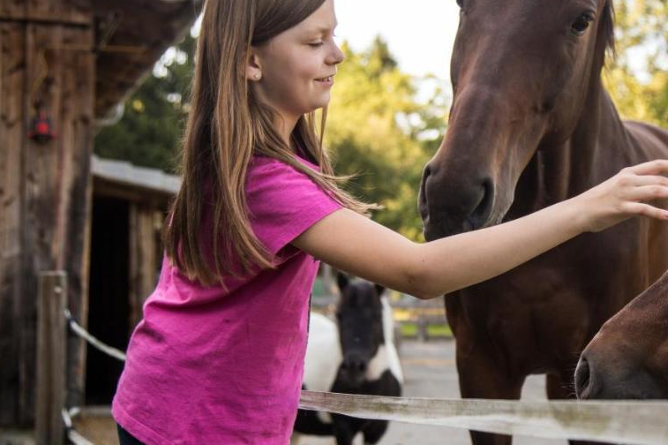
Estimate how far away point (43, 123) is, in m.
7.352
